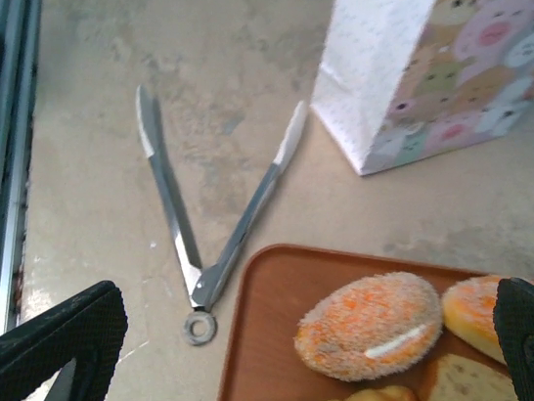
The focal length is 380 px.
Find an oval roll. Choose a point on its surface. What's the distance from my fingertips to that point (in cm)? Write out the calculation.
Where the fingertips would meet: at (309, 299), depth ≈ 9.6 cm
Oval roll: at (367, 327), depth ≈ 24.5 cm
Ahead = object depth − fingertip depth = 24.5 − 9.6 = 14.9 cm
Right of the fingertips ≈ 4.0 cm
Down from the fingertips ≈ 6.9 cm
Straight-line distance = √(ahead² + right² + down²) = √(14.9² + 4.0² + 6.9²) = 16.9 cm
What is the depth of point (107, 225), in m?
0.31
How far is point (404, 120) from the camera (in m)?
0.33
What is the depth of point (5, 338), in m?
0.07
